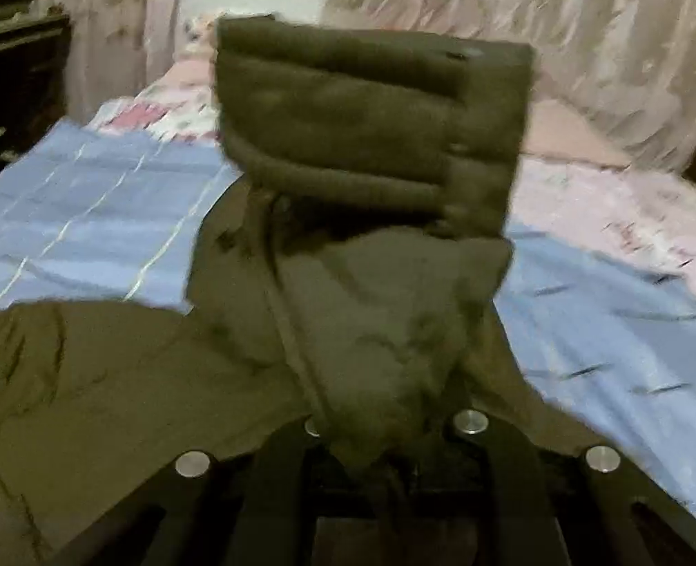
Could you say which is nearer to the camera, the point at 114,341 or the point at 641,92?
the point at 114,341

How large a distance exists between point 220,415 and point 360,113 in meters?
0.282

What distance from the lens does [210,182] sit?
63.3cm

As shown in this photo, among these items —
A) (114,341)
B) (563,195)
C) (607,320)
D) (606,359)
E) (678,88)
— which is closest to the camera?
(114,341)

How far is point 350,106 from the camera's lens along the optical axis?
95 millimetres

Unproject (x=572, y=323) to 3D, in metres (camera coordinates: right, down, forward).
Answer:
(0.275, 0.057, 0.472)

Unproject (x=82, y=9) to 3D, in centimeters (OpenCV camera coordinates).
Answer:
(-110.4, -101.7, 117.7)

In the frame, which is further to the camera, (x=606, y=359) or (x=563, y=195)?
(x=563, y=195)

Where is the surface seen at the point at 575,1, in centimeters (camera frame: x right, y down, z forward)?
(74.5, -93.1, 103.5)

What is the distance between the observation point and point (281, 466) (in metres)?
0.075

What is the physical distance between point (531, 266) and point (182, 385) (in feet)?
1.571

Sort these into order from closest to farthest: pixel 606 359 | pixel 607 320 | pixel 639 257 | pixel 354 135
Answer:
1. pixel 354 135
2. pixel 606 359
3. pixel 607 320
4. pixel 639 257

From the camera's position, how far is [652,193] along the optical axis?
964 mm

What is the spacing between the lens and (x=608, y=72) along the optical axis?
1.155 meters

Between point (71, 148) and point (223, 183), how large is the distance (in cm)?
37.2

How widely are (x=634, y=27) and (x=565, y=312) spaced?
1.284m

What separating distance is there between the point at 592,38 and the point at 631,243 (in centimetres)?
90.7

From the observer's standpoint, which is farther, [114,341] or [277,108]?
[114,341]

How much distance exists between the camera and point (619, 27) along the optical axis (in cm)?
104.9

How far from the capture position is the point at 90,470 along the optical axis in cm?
24.8

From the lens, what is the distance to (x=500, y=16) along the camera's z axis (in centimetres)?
113.0

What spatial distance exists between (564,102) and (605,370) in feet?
3.947

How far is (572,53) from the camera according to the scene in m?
1.152
